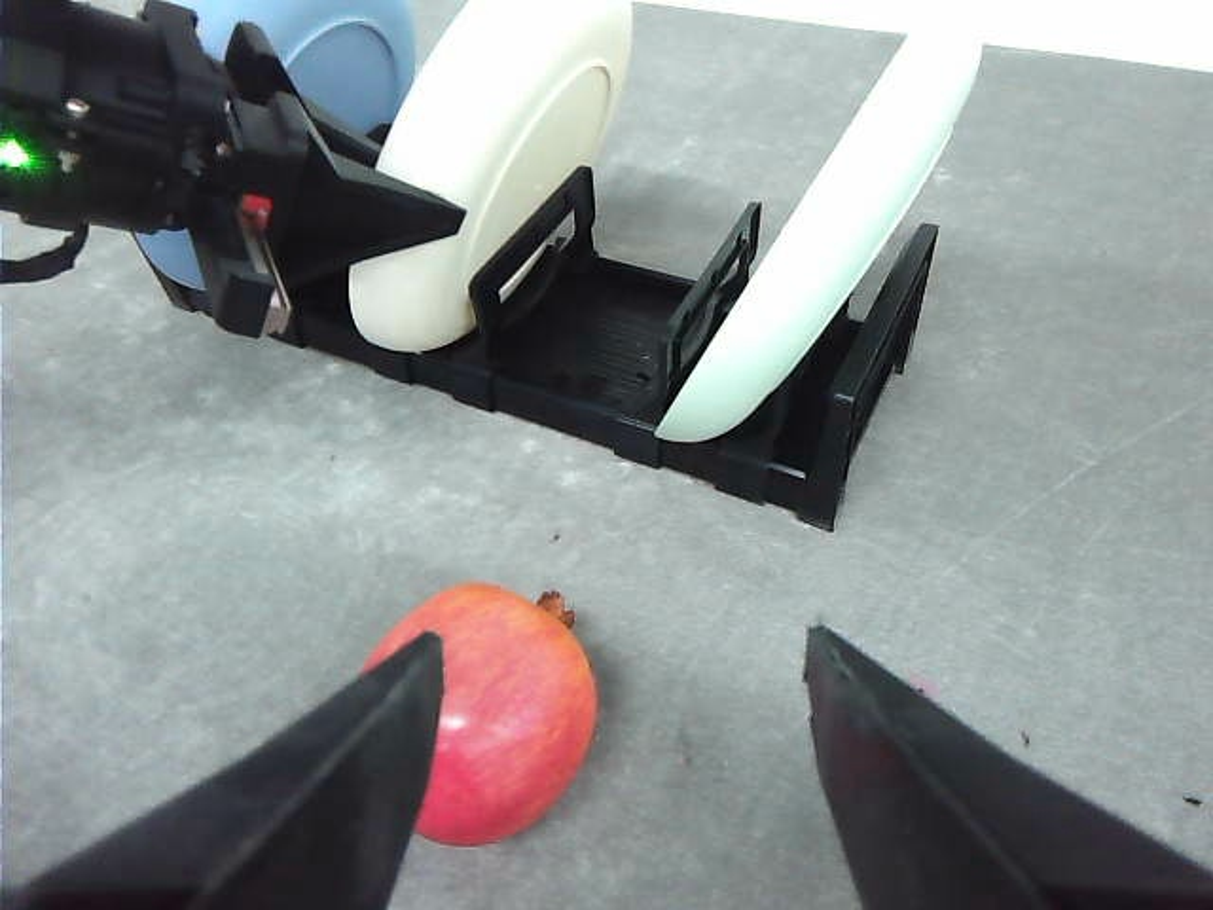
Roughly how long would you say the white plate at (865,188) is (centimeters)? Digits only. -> 15
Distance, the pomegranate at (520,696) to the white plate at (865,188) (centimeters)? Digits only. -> 18
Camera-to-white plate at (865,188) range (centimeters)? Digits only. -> 24
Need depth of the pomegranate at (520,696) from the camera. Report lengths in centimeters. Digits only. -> 26
